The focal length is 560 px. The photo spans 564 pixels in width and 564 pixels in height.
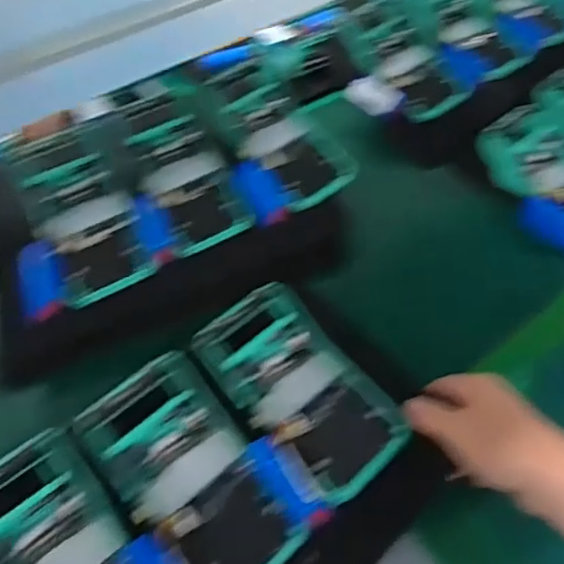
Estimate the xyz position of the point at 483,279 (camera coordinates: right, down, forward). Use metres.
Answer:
(0.196, -0.003, 0.529)

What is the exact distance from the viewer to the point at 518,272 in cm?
51.9

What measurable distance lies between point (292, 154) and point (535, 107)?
27.7cm

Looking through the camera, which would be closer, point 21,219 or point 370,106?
point 21,219

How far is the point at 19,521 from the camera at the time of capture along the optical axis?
0.43 m

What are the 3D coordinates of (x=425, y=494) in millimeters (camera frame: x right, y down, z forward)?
(103, 147, 405)

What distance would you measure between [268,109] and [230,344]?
0.914ft

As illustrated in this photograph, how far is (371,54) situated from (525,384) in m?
0.45

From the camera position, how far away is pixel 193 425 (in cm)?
46.9

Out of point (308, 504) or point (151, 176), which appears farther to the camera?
point (151, 176)

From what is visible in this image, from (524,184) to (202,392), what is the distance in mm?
383

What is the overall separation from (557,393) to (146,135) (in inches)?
18.14

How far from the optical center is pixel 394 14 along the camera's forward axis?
692mm

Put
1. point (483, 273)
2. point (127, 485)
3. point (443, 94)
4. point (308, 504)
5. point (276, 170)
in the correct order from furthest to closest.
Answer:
1. point (443, 94)
2. point (276, 170)
3. point (483, 273)
4. point (127, 485)
5. point (308, 504)

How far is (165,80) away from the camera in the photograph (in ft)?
2.90

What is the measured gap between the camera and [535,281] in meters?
0.51

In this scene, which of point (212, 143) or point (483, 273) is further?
point (212, 143)

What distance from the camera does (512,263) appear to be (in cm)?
52.6

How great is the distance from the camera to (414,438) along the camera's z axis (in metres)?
0.41

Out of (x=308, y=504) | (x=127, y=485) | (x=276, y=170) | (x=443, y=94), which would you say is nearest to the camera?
(x=308, y=504)

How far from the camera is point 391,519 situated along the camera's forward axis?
1.337ft

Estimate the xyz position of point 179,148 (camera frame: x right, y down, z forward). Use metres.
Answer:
(-0.105, -0.143, 0.606)

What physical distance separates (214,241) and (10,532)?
27.1cm
